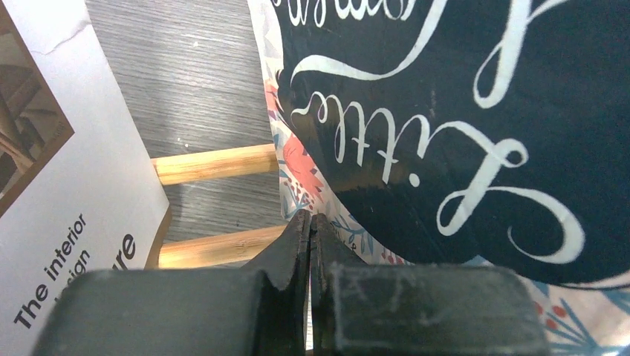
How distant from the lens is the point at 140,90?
0.691 feet

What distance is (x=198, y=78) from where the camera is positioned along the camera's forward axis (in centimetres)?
21.6

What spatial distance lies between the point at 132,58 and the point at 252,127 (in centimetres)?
9.2

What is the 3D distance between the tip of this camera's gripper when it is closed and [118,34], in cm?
18.5

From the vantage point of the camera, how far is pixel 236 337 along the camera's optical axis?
0.101 ft

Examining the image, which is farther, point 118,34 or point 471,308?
point 118,34

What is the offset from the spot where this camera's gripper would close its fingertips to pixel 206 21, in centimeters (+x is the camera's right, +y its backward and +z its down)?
(-7.3, -7.3, -12.8)

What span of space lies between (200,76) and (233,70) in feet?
0.073

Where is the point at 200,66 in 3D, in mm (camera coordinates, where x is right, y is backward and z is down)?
(-77, -217, -78)

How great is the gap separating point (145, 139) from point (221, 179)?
5.5cm

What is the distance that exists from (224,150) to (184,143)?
0.108 feet

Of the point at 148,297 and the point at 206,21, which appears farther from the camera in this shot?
the point at 206,21

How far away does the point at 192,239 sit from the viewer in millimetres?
198

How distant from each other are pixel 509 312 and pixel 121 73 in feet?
0.810

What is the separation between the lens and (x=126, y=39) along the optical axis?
214 millimetres

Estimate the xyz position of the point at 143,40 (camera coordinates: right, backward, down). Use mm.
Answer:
(-116, -215, -95)

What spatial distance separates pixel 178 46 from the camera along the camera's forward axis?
8.56 inches

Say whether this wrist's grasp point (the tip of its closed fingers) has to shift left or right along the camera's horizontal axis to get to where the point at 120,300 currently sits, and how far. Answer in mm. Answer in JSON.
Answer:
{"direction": "left", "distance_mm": 17}

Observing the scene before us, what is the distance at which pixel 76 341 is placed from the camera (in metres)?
0.030

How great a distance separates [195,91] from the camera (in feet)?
0.704

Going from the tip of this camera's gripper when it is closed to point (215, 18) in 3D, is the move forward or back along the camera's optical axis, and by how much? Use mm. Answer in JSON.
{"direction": "forward", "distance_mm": 74}

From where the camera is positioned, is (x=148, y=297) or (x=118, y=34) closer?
(x=148, y=297)

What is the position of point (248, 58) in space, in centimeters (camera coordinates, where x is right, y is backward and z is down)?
(-4.6, -22.2, -8.5)

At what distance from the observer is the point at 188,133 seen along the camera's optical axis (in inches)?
8.29
